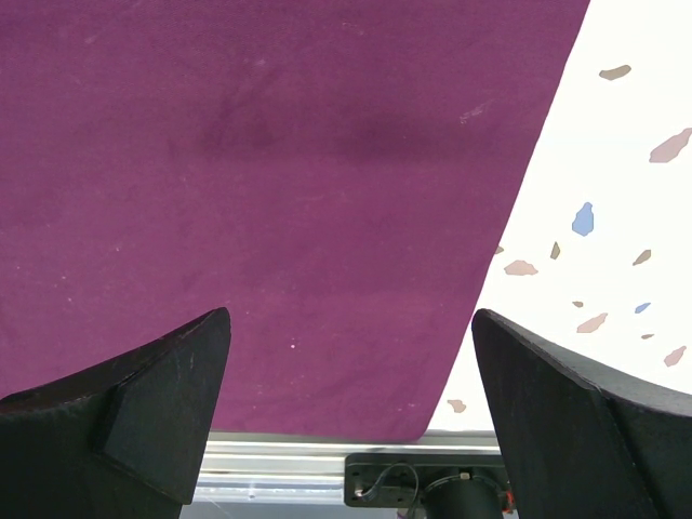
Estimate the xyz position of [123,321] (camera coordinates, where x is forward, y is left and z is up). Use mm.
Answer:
(277, 152, -36)

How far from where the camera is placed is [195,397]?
116mm

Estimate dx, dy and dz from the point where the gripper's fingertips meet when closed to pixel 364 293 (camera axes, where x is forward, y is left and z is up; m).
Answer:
(0.116, -0.008, 0.001)

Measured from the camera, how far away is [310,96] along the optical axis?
7.96 inches

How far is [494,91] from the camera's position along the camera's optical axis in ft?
0.659

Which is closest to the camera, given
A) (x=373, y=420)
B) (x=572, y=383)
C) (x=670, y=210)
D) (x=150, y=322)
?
(x=572, y=383)

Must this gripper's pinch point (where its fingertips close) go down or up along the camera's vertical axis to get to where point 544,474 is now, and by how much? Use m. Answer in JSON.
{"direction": "down", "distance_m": 0.028}

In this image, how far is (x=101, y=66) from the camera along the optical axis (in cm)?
19.4

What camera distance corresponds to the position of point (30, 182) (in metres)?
0.225

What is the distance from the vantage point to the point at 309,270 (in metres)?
0.256

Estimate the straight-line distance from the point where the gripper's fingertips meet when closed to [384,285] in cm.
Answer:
11.5

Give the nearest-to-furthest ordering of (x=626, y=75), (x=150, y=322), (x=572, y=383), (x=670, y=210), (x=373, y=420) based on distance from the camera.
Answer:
(x=572, y=383), (x=626, y=75), (x=670, y=210), (x=150, y=322), (x=373, y=420)

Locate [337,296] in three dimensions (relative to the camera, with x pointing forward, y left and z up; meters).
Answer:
(0.267, 0.011, -0.019)

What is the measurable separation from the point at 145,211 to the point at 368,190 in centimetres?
12.4

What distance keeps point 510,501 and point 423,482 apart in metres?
0.089

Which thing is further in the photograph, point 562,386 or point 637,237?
point 637,237

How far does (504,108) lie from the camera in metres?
0.205

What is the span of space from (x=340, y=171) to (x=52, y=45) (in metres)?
0.142

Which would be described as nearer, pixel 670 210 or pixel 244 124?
pixel 244 124

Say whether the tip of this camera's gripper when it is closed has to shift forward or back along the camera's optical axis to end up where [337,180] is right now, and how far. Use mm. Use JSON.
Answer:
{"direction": "forward", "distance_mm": 75}

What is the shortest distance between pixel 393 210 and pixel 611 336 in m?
0.181

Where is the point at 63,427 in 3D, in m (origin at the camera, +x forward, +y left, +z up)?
(0.064, 0.045, -0.025)

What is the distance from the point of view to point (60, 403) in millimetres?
67

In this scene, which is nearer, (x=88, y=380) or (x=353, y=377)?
(x=88, y=380)

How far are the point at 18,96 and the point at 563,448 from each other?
0.262m

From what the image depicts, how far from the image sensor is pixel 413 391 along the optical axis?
0.316m

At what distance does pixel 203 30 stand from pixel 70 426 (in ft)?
0.586
